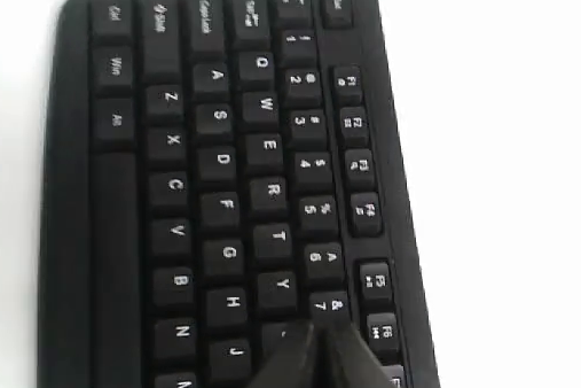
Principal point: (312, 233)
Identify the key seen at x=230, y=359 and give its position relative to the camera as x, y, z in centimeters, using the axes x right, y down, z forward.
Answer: -3.0, 4.6, 20.4
